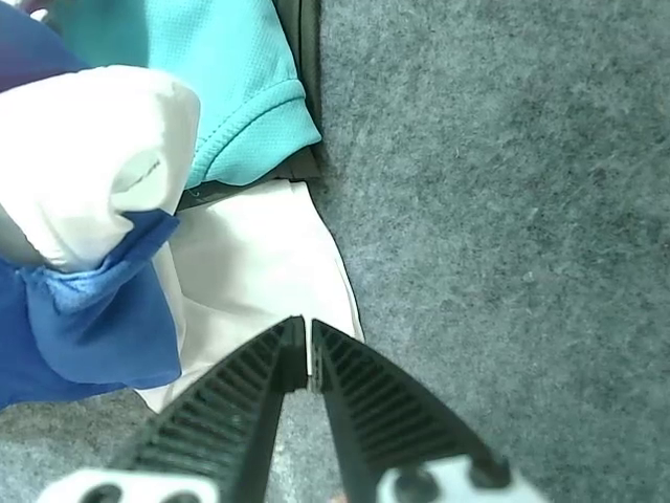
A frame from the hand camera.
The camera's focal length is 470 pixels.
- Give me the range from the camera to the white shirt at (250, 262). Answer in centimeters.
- 23.1 cm.
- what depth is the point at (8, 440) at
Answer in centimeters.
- 26.2 cm.
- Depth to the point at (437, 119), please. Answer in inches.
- 8.9 in.
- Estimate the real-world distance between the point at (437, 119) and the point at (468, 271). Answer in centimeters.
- 7.5 cm.
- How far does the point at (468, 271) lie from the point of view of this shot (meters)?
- 0.233 m.
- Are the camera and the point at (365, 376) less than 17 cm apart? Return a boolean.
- True
